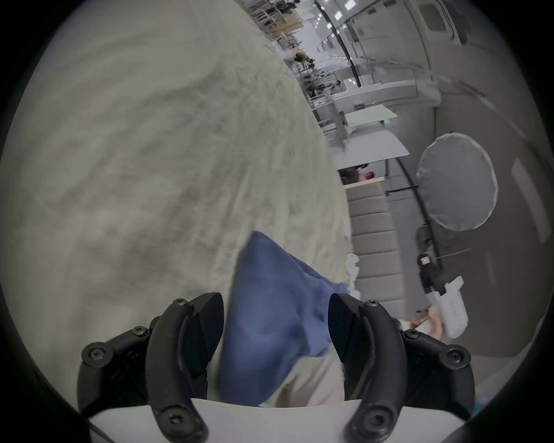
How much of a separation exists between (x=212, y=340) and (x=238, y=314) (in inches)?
1.37

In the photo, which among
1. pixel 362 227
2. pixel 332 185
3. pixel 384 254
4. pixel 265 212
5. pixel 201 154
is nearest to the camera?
pixel 201 154

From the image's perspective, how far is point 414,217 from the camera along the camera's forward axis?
5.878 m

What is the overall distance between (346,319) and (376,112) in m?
4.891

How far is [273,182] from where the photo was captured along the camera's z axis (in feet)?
0.677

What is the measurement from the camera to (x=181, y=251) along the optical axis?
8.7 centimetres

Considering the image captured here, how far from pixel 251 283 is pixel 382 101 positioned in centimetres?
685.7

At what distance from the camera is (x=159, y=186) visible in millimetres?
79

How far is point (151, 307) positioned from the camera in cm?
6.3

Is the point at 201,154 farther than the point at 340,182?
No

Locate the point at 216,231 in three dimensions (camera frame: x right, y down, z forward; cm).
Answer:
(-4.4, 0.7, 11.5)

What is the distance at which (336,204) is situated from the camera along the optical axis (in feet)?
2.413

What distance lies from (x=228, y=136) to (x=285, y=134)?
18.0 cm

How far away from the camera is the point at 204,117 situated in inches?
4.52

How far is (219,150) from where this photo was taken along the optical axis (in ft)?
0.419

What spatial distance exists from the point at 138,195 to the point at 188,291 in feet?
0.207

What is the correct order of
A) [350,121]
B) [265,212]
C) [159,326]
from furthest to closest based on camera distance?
1. [350,121]
2. [265,212]
3. [159,326]

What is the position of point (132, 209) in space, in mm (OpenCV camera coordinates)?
(-75, -7, 64)

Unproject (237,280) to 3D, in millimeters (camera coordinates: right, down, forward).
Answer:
(-32, 47, 123)

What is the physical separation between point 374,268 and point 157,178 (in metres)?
1.166

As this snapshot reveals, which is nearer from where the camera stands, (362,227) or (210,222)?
(210,222)

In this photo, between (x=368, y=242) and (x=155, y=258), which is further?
(x=368, y=242)

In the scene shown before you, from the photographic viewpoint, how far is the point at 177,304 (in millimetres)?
65
